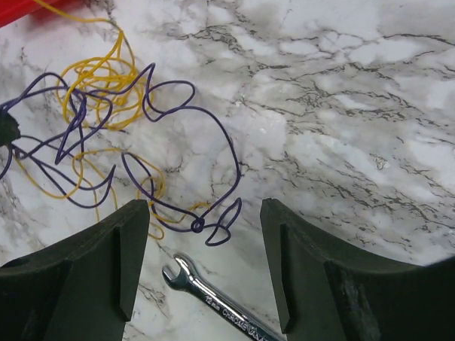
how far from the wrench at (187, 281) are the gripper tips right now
about 3.4 in
